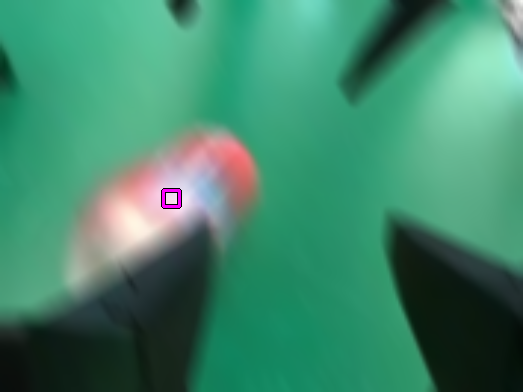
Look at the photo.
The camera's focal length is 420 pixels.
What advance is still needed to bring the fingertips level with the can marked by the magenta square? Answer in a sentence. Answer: I'd say 7.4 cm.
